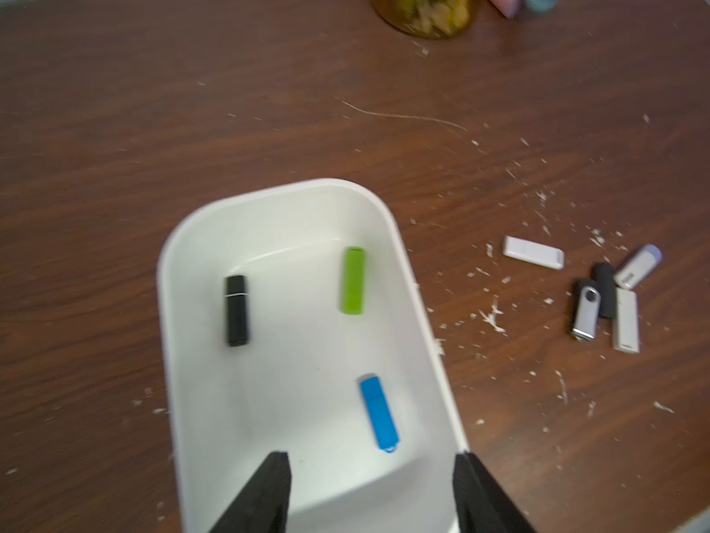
1. How far does the camera sit from point (420,379) in cm?
22.2
2. Point to a black flash drive, then give the depth in cm. Answer 'missing' if you can't see it.
(236,310), 25.8 centimeters
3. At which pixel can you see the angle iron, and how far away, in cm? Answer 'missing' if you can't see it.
missing
